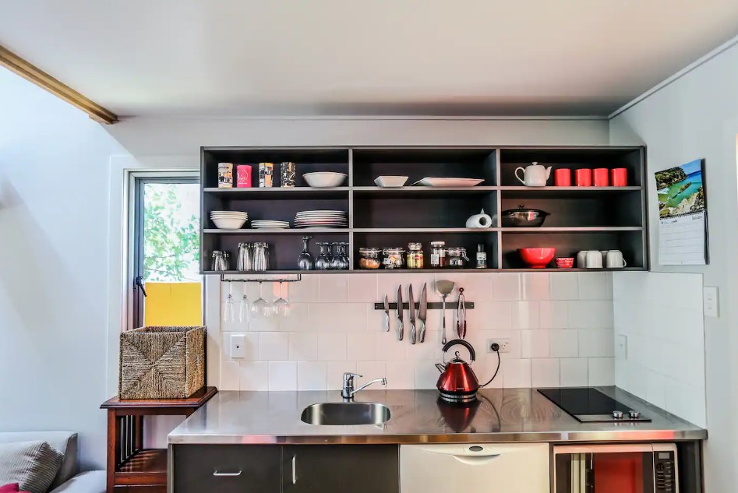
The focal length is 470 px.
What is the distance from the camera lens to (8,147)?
8.11 ft

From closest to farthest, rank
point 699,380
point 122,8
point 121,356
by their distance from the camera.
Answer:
point 122,8 → point 699,380 → point 121,356

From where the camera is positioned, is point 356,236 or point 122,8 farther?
point 356,236

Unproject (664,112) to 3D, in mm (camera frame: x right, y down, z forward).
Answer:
(1300, -590, 2049)

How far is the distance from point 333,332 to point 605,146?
1633 millimetres

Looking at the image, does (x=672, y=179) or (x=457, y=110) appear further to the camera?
(x=457, y=110)

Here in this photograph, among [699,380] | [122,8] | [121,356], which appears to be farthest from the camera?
[121,356]

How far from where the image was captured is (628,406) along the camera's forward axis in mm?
2115

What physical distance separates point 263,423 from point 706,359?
179cm

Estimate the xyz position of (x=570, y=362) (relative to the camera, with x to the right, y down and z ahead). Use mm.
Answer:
(1073, 620, 2484)

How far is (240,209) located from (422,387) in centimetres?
136

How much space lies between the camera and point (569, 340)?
98.0 inches

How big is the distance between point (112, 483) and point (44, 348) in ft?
2.74

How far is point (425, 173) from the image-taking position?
250 cm

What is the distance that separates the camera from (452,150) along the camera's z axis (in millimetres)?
2250

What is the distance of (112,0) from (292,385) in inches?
72.9

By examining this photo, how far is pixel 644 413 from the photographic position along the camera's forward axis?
6.58ft

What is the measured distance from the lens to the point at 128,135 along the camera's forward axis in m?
2.48

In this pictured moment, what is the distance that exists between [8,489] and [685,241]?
9.64ft

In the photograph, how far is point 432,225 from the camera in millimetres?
2492

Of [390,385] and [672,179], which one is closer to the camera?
[672,179]

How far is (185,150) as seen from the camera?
248 centimetres

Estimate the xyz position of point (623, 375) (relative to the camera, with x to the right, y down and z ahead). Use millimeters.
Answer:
(1315, 668, 2402)
